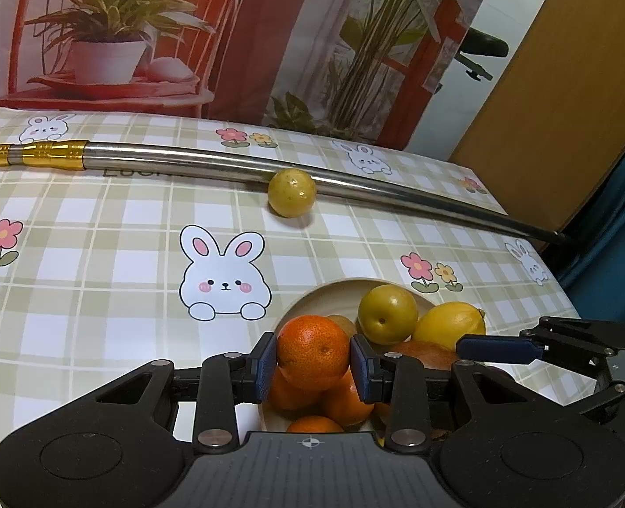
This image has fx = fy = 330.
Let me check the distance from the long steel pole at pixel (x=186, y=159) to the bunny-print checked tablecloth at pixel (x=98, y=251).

5.1 inches

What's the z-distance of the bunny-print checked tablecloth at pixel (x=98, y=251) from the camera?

8.7 inches

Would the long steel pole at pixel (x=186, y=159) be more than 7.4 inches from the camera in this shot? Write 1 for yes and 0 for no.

1

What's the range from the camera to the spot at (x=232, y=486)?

1.7 inches

